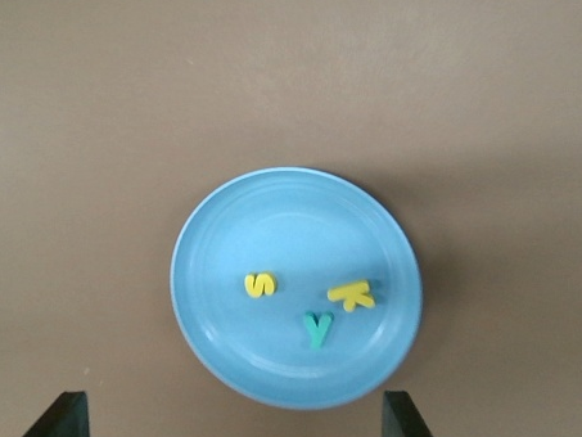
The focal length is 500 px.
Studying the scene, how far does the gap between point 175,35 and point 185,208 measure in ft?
0.456

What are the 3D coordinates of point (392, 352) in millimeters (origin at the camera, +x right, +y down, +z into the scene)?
(78, 104, 391)

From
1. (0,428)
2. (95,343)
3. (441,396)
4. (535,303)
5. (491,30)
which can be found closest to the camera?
(491,30)

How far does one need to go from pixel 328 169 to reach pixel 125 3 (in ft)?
0.682

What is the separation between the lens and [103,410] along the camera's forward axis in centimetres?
47.0

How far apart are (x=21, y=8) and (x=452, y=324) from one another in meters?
0.437

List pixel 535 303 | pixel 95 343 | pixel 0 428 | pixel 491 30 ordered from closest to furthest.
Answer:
pixel 491 30, pixel 535 303, pixel 95 343, pixel 0 428

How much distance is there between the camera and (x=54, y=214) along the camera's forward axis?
1.427ft

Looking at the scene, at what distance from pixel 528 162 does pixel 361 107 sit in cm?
12.7

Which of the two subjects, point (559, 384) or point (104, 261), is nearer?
point (559, 384)

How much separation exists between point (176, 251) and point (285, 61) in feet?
0.560

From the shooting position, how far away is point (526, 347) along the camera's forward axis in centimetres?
39.4

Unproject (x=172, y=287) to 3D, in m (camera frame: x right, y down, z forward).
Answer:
(-0.096, 0.056, 0.401)

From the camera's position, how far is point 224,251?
40.9cm

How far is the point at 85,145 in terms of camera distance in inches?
16.42

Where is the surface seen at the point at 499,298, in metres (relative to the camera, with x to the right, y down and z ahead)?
(0.160, 0.062, 0.389)

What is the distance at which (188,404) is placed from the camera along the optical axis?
1.487ft

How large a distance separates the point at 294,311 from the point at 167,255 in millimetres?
119

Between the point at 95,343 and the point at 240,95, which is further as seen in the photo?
the point at 95,343

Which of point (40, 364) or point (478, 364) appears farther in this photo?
point (40, 364)

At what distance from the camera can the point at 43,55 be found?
15.99 inches

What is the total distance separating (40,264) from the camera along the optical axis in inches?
17.64

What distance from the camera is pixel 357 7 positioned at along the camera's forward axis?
14.21 inches
